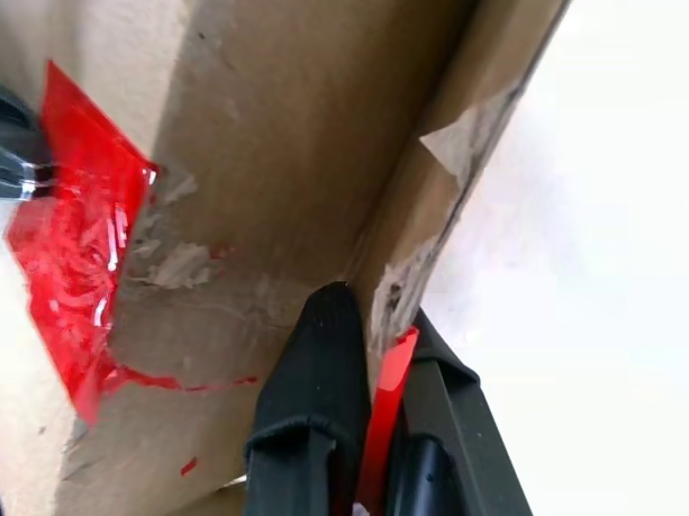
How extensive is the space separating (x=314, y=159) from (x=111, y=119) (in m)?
0.033

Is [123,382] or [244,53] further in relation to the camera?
[123,382]

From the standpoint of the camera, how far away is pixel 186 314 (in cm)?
8.2

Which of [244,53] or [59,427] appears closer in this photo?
[244,53]

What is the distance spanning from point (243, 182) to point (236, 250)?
0.014 meters

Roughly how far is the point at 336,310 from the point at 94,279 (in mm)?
42

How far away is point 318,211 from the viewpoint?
8.6 centimetres

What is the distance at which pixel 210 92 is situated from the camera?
6.3 cm

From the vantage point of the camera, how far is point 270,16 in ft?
0.199

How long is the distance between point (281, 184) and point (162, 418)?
2.26 inches

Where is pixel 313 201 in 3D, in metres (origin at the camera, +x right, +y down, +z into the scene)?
(-0.006, -0.011, 0.083)

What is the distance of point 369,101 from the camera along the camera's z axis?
7.7cm

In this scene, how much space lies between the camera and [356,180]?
0.086 meters

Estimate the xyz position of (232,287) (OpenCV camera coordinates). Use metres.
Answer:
(-0.022, 0.006, 0.085)

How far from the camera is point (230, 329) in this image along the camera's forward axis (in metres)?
0.091

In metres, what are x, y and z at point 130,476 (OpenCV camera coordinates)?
(-0.049, 0.050, 0.099)

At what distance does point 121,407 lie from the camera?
8.7 centimetres

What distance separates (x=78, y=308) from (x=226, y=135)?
4.4 centimetres

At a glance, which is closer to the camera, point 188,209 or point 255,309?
point 188,209

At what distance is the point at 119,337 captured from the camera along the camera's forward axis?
0.256 ft

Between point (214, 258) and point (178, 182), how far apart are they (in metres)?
0.017
